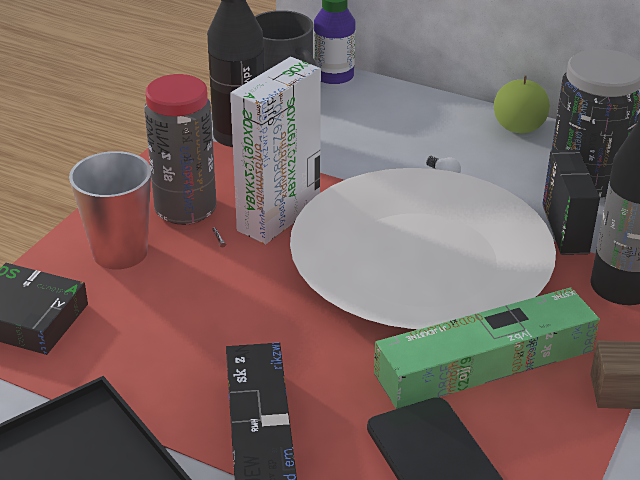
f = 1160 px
### What depth would a depth sensor at the camera report for pixel 42,327? Tell me briefly.
100.9 cm, roughly.

### am i right that the bottle at pixel 334,42 is further from camera than the plate at pixel 421,246
yes

### what is distance of the box at pixel 276,147 to the camera
Tell me briefly.
109.9 cm or so.

### How far apart are the box at pixel 276,147 and the plate at pixel 421,246 in real space, point to point? Tell me briefly.
About 17.6 cm, straight-line.

